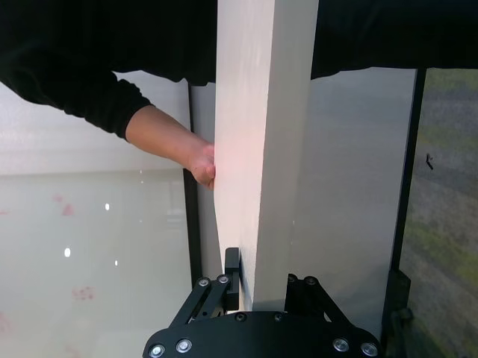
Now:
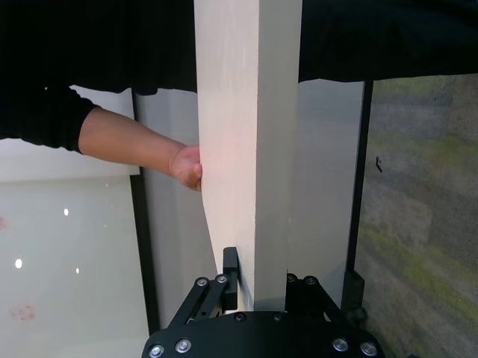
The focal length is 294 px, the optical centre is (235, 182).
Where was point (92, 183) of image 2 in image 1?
[149, 175]
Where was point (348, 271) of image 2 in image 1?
[392, 270]
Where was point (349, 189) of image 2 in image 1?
[396, 186]
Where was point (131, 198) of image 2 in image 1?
[183, 189]
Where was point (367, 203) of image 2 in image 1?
[416, 202]
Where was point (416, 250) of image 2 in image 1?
[471, 249]
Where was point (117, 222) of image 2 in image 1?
[170, 212]
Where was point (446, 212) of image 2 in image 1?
out of view
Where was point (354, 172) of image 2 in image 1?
[402, 170]
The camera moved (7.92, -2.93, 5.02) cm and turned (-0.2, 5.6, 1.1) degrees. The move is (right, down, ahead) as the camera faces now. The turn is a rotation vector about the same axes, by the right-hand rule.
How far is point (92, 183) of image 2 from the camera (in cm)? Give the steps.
Same point in image 1: (149, 175)
Lens distortion: small
With the camera's turn undone = (149, 175) rotated by (0.2, -5.6, -1.1) degrees = (117, 176)
Parallax in x = 117 - 92 = 25 px
Pixels from centre = 117 - 235 = -118 px
Depth = (focal length × move right - pixels from centre × move ahead) / parallax = (294 × 7.92 - (-118) × 5.02) / 25 = (2328.48 - (-592.36)) / 25 = 2920.84 / 25 = 116.8 cm
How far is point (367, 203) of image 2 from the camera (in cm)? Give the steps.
Same point in image 1: (416, 202)
Lens distortion: small
With the camera's turn undone = (416, 202) rotated by (0.2, -5.6, -1.1) degrees = (379, 197)
Parallax in x = 379 - 367 = 12 px
Pixels from centre = 379 - 235 = 144 px
Depth = (focal length × move right - pixels from centre × move ahead) / parallax = (294 × 7.92 - 144 × 5.02) / 12 = (2328.48 - 722.88) / 12 = 1605.6 / 12 = 133.8 cm
